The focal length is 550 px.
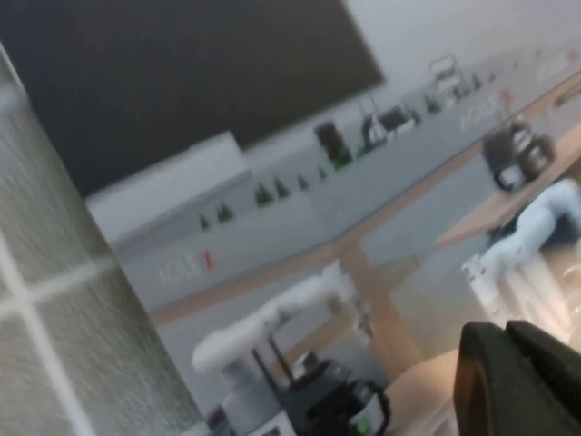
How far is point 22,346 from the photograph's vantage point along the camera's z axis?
12.8 centimetres

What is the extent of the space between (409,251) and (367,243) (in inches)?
0.51

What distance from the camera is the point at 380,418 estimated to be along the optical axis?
0.118m

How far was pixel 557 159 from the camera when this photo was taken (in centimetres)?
17.0

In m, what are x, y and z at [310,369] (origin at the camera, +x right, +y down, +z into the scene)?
(0.005, 0.030, 0.116)

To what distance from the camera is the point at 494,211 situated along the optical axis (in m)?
0.156

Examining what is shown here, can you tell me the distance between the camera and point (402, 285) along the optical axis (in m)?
0.141

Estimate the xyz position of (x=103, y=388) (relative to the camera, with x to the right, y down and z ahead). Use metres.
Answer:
(-0.044, 0.039, 0.132)

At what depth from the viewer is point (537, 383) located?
8.6 centimetres

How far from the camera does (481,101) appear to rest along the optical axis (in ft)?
0.541

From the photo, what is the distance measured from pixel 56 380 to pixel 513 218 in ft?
0.417

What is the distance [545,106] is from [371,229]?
79 mm

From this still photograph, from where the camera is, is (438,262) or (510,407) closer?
(510,407)

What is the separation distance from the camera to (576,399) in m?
0.084

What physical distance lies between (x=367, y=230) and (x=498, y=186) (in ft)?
0.153

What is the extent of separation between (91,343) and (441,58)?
125 millimetres

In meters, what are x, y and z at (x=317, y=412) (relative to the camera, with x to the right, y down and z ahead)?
(0.006, 0.038, 0.113)

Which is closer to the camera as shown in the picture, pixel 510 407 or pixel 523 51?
pixel 510 407

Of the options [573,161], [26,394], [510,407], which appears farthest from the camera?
[573,161]

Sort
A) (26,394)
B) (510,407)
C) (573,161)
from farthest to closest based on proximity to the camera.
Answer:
(573,161), (26,394), (510,407)

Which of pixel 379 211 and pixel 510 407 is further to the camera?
pixel 379 211

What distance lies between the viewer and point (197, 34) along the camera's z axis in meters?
0.139
